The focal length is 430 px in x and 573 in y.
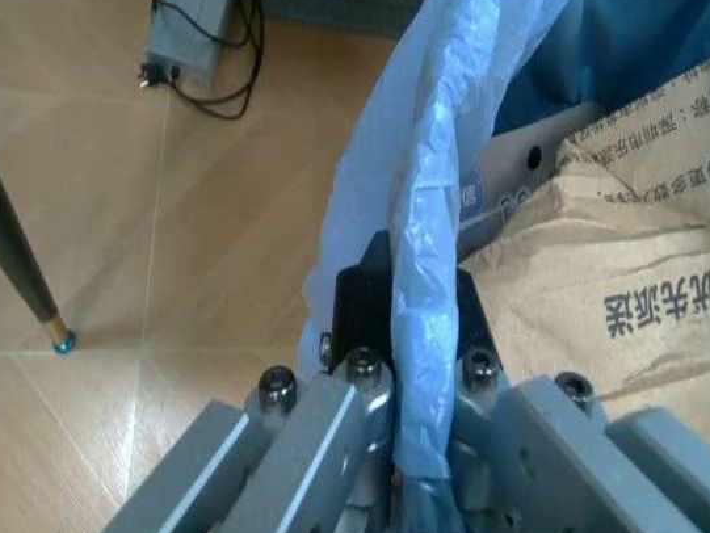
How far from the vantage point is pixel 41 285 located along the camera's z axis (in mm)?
592

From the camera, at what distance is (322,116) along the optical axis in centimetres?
96.4

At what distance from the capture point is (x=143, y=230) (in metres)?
0.812

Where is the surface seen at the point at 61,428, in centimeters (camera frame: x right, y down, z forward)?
(-47.7, 19.7, 69.3)

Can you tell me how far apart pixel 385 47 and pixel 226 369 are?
69.1 centimetres

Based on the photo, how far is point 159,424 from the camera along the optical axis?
72.3 cm

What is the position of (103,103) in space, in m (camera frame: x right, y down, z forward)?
(-0.517, -0.252, 0.869)

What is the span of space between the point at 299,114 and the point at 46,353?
58.8cm

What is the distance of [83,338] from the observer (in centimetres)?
73.9

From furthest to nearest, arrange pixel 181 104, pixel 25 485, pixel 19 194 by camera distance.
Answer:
pixel 181 104
pixel 19 194
pixel 25 485

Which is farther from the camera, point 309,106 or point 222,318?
point 309,106

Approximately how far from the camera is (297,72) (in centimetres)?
98.3

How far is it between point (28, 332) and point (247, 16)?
2.195 feet

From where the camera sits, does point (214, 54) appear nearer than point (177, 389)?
No

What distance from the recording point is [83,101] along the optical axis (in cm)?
86.2

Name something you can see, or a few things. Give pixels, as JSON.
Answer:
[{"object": "blue bag", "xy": [423, 269]}]

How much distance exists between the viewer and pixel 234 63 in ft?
3.140

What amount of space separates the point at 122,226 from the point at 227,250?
7.72 inches
